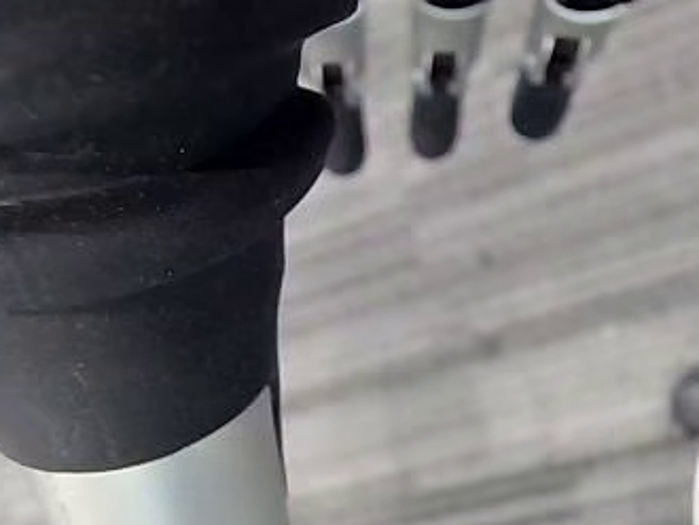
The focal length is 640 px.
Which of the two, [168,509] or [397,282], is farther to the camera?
[397,282]

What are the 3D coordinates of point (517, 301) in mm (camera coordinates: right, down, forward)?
(125, 29, 470)

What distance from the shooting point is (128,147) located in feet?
0.19

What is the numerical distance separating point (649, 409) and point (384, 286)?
0.691 feet

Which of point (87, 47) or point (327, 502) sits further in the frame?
point (327, 502)

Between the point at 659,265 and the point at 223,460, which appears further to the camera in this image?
the point at 659,265

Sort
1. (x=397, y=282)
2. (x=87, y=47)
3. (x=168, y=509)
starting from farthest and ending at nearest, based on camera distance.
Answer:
(x=397, y=282) > (x=168, y=509) > (x=87, y=47)

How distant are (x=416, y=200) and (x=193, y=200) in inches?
17.96

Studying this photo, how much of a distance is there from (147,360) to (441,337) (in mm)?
433

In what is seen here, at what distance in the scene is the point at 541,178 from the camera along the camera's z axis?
1.550 ft

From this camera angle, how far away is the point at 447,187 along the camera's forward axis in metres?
0.50

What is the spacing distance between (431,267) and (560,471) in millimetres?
173

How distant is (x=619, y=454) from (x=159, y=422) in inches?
16.91

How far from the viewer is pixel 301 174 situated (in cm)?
7.0

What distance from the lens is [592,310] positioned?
449 mm

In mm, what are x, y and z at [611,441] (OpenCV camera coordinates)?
(180, 123, 437)

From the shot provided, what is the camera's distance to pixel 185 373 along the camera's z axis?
7.2 cm

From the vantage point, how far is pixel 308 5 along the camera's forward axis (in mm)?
61

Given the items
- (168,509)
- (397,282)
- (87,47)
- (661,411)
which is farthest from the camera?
(397,282)

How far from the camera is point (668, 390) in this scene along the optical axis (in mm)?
426

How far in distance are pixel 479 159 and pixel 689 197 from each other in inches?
6.02

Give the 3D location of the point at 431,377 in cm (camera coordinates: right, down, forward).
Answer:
(6.3, 8.8, 49.0)

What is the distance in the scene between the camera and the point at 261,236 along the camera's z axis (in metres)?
0.07
